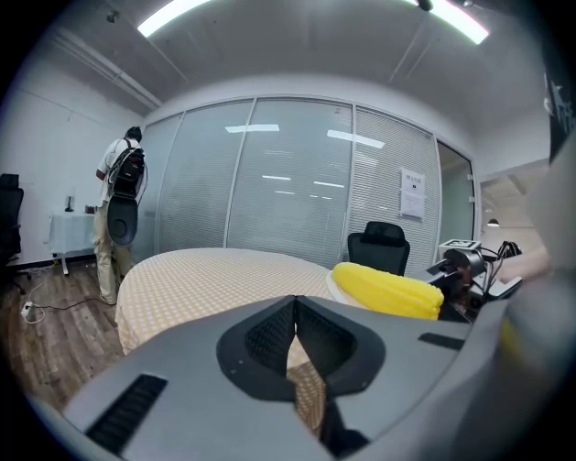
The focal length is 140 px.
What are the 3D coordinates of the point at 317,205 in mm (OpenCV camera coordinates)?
(246, -209, 1135)

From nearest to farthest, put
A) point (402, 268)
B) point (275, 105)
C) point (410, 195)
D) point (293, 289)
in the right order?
point (293, 289) < point (402, 268) < point (410, 195) < point (275, 105)

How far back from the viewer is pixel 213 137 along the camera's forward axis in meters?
1.22

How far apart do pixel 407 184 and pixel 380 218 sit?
0.46 meters

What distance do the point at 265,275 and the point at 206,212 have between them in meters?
1.03

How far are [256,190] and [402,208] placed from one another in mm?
1345

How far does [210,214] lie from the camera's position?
1.24 m

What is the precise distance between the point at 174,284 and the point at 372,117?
6.349 ft

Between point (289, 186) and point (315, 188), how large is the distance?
22.0cm

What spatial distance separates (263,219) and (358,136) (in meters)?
1.19

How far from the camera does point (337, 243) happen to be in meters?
1.12

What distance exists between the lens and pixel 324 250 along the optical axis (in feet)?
3.73

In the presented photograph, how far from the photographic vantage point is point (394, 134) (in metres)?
1.02

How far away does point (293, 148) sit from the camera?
1.14 meters

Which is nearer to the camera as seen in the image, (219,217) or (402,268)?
(402,268)

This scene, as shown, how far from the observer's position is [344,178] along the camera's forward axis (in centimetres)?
110.3

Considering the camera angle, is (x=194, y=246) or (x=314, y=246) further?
(x=194, y=246)

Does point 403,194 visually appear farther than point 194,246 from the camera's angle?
No

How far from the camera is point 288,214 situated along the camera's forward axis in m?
1.16

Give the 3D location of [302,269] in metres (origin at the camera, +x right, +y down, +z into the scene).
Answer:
(0.080, 0.216, 0.738)

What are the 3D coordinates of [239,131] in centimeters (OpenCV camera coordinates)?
(-49.8, -100.9, 119.2)

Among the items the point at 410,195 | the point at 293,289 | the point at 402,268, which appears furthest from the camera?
the point at 410,195

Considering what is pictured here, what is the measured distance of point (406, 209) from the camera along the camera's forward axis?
1041 millimetres
